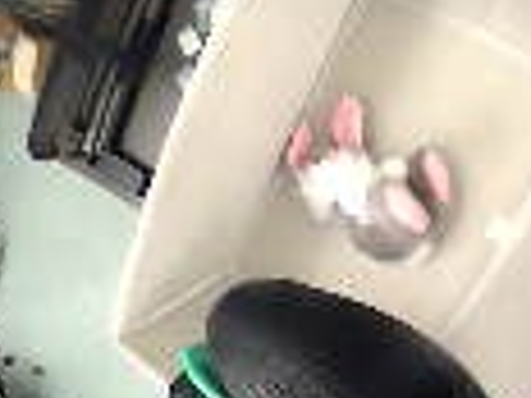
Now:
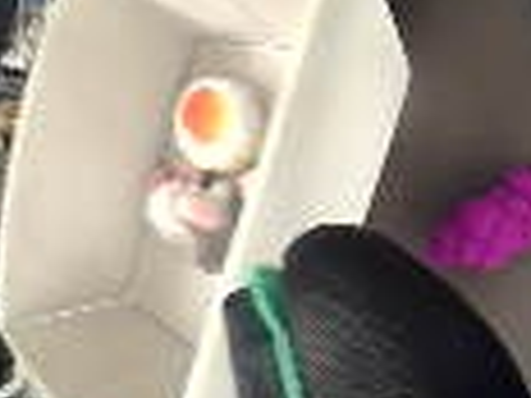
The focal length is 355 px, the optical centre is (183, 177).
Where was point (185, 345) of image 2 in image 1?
hidden
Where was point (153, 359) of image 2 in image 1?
hidden
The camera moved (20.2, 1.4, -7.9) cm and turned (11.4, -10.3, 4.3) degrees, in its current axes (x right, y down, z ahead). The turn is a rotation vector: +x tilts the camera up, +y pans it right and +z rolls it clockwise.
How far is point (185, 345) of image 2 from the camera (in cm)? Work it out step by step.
Same point in image 1: hidden, so can't triangulate
Depth ≈ 40.2 cm
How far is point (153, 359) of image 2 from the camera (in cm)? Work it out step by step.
Same point in image 1: hidden, so can't triangulate
Depth ≈ 37.4 cm
